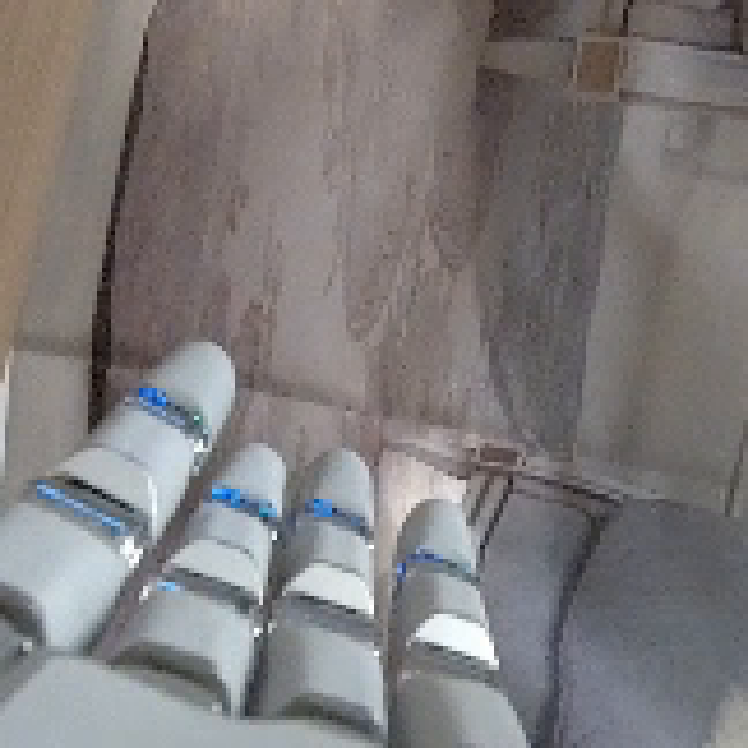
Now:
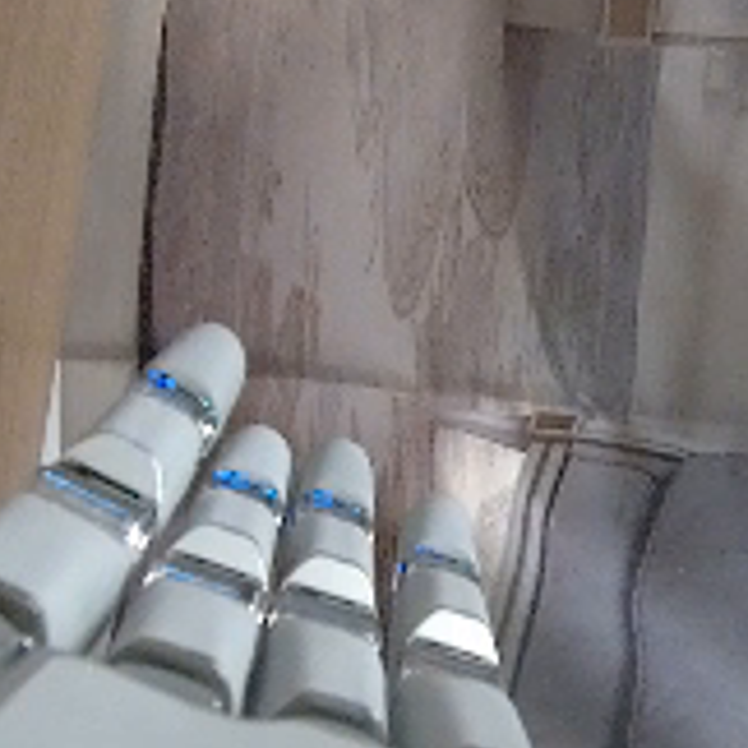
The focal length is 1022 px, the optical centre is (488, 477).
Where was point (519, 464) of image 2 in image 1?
[460, 492]
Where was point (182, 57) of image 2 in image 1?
[161, 66]
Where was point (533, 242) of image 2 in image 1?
[490, 278]
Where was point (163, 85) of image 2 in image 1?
[141, 89]
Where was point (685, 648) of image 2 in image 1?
[609, 688]
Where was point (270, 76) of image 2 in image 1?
[246, 93]
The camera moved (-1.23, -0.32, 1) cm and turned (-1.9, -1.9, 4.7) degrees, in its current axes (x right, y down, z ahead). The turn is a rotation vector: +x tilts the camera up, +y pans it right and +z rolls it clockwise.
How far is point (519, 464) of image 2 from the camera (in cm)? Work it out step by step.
Same point in image 1: (460, 492)
Lens distortion: small
Without the rotation = (460, 492) rotated by (1.9, 1.9, -4.7) degrees = (494, 459)
Shift in x = 494 − 519 = -25 px
Pixels from centre = 494 − 488 = 6 px
Depth = (focal length × move right − pixels from centre × move ahead) ÷ shift = (1022 × (-1.23) − 6 × 1) ÷ (-25) = (-1257.06 − 6) ÷ (-25) = -1263.06 ÷ (-25) = 50.5 cm
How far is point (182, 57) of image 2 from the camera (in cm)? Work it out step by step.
Same point in image 1: (161, 66)
Lens distortion: small, but non-square pixels can throw off triangulation
Depth by eye ≈ 49.0 cm
